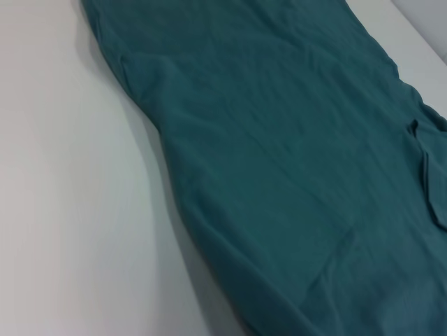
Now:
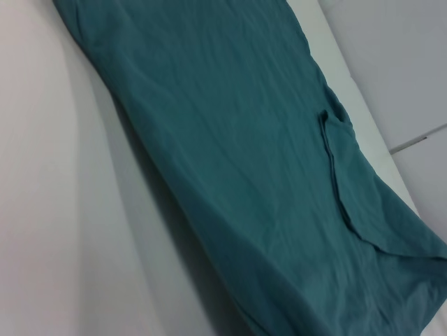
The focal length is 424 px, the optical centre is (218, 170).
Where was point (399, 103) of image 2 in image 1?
out of view
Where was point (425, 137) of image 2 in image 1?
out of view
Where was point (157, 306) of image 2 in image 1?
out of view
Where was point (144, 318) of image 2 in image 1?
out of view
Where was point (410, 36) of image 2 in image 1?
out of view
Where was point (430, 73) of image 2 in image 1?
out of view
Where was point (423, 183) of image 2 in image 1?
out of view
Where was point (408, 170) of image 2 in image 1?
out of view
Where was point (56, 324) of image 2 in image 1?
out of view
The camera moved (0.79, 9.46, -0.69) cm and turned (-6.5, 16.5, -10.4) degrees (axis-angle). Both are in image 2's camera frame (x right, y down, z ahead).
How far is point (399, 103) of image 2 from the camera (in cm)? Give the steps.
In image 1: out of view, so can't triangulate
Depth ~ 91.6 cm
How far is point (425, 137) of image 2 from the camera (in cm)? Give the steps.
In image 1: out of view, so can't triangulate
Depth ~ 88.4 cm
